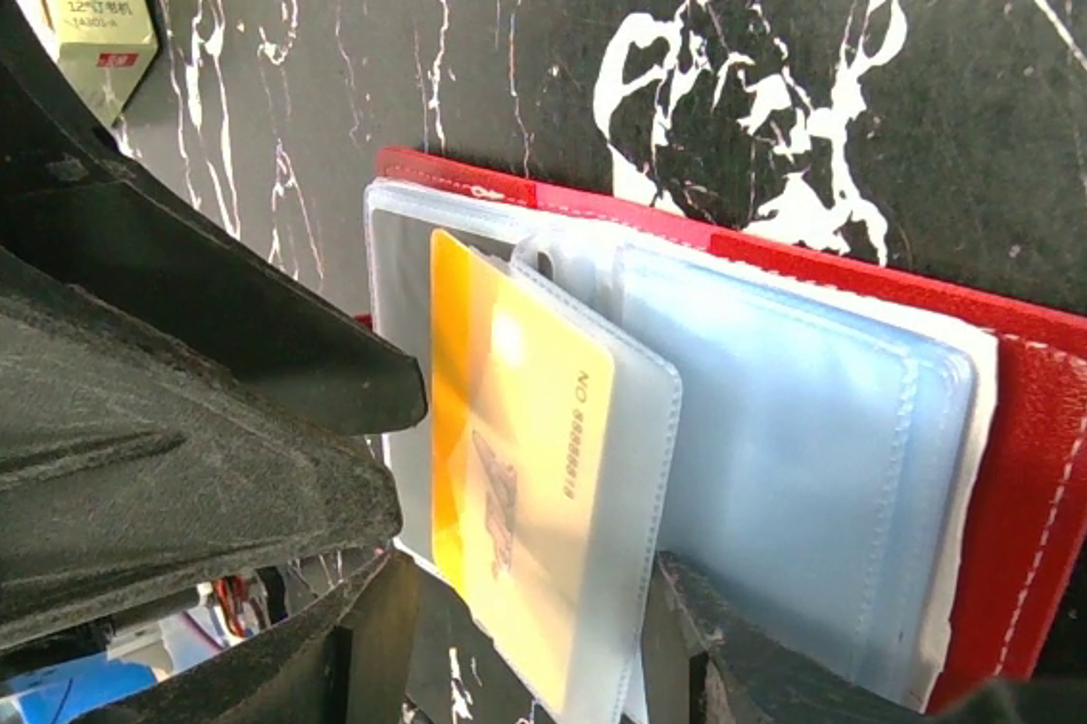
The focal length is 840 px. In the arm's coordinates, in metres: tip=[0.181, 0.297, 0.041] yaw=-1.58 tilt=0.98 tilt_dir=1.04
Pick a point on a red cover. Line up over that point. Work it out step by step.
Red cover: at (1070, 360)
Spot straight below the gripper: (550, 556)
Offset right in the picture ≈ 0.072 m
Offset up in the picture ≈ 0.053 m
Picture right, in the arm's axes = (cos(yaw), sin(yaw)) = (cos(-1.58), sin(-1.58)) = (-0.009, -1.000)
Picture up, in the arm's axes = (-sin(yaw), cos(yaw)) = (1.000, -0.009)
Move = offset right × picture right + offset up × picture up = 0.072 × (-0.009, -1.000) + 0.053 × (1.000, -0.009) = (0.052, -0.072) m
Goal = tip + move = (0.181, 0.297) + (0.052, -0.072) = (0.233, 0.225) m
Distance to move = √(0.052² + (-0.072)²) = 0.089 m
Lined up before the move (within 0.02 m)? 0.089 ≥ 0.02, so no
